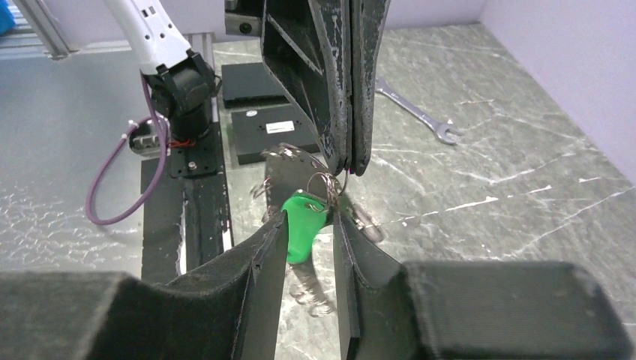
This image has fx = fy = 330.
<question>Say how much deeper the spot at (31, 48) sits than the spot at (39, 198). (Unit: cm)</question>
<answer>about 18.4 centimeters</answer>
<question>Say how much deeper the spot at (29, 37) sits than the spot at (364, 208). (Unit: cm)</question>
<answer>about 16.5 centimeters</answer>
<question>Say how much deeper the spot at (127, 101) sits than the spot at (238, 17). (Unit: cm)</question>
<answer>about 43.6 centimeters</answer>
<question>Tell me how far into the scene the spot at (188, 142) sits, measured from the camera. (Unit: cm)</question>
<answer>about 53.7 centimeters</answer>
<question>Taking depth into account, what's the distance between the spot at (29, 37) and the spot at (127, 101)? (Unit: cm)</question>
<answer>about 30.7 centimeters</answer>
